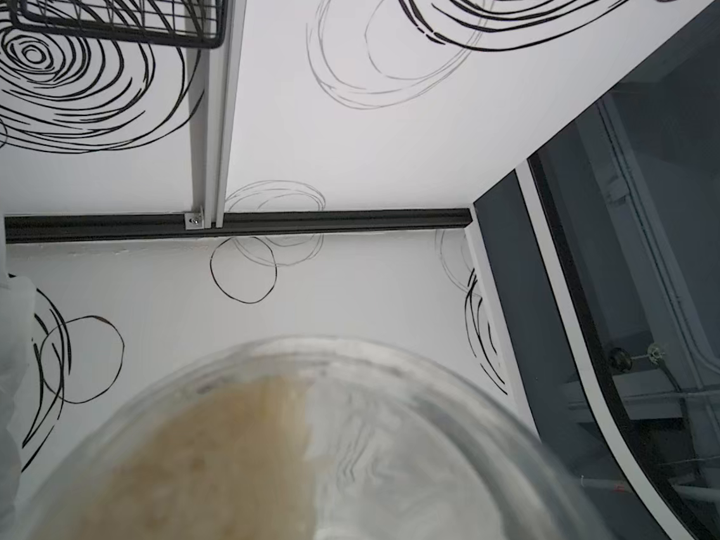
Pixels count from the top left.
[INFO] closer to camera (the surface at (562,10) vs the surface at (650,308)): surface at (562,10)
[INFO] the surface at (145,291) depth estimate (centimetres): 64.9
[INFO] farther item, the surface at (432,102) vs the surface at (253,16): surface at (432,102)
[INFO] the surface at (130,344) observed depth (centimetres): 61.5
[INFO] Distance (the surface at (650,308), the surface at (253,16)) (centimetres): 229.9
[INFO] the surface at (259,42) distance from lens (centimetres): 42.6
